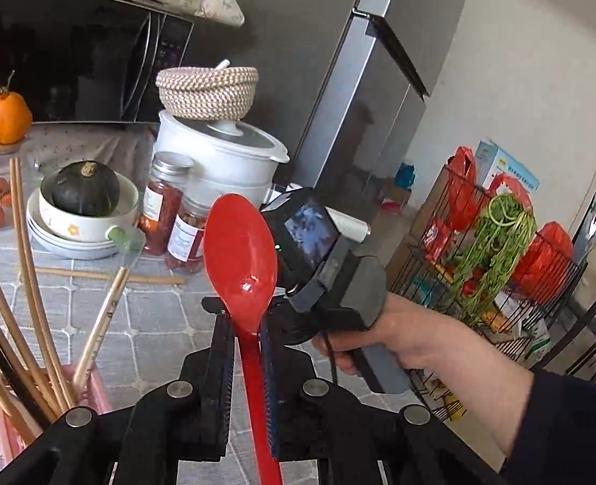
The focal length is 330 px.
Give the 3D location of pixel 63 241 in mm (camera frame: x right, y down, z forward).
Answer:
(-298, 0, 343)

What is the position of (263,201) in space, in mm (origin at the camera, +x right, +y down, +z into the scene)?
(-64, -77, 605)

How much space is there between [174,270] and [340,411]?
1.436 feet

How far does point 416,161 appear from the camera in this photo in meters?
2.64

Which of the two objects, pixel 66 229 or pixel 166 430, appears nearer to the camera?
pixel 166 430

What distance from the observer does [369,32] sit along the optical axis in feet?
1.92

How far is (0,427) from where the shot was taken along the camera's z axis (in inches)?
4.08

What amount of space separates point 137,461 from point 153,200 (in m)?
0.43

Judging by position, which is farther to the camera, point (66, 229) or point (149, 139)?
point (149, 139)

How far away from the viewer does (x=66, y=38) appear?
37.4 centimetres

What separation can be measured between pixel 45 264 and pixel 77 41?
39.2 cm

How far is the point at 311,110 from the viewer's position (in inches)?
27.37

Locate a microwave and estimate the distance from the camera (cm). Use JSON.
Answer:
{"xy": [59, 55], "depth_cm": 38.3}

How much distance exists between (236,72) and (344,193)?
55.7 cm

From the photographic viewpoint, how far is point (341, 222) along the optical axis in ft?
2.06

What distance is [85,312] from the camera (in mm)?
319

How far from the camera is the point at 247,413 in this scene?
1.027 ft

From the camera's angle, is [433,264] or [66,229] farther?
[433,264]

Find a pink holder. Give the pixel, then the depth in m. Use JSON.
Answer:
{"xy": [86, 393], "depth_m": 0.171}

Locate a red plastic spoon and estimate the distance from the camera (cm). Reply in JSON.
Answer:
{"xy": [242, 253], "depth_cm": 13.3}
